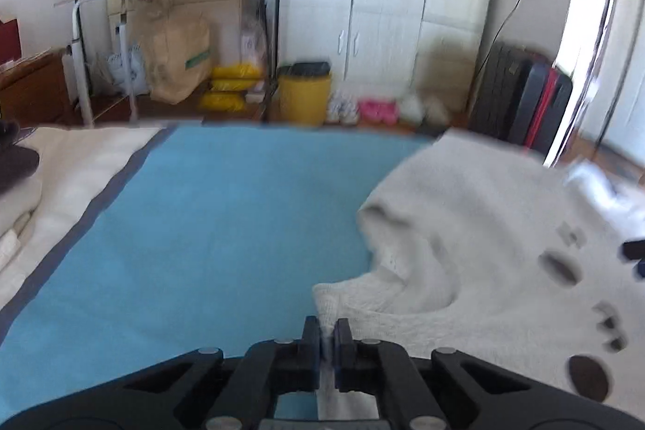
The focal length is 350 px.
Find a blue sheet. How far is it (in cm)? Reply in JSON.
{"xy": [211, 251], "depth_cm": 29.4}
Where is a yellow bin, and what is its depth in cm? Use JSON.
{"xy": [304, 97], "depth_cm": 126.4}
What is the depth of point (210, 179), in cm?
37.3
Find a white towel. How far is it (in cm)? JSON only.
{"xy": [459, 226], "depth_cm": 28.2}
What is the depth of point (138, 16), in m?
1.249
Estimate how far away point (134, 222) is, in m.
0.314
